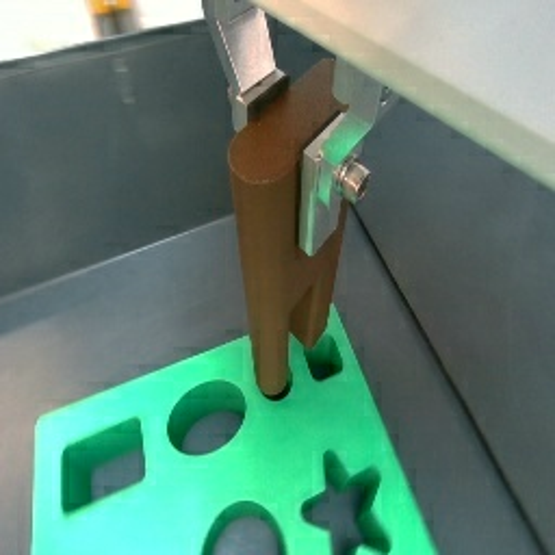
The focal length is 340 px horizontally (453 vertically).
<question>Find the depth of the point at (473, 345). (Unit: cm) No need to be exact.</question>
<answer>In camera coordinates, the point at (473, 345) has a depth of 29 cm.</answer>
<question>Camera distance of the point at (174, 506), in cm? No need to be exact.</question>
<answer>Looking through the camera, the point at (174, 506) is about 21 cm away.</answer>
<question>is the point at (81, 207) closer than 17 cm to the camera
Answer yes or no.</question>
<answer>no</answer>
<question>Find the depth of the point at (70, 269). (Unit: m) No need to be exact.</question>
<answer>Relative to the camera, the point at (70, 269) sits at a depth of 0.35 m.</answer>
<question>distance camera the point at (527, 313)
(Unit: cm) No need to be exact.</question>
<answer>The point at (527, 313) is at a depth of 26 cm.</answer>
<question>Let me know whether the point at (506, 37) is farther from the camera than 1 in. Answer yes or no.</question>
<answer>yes</answer>
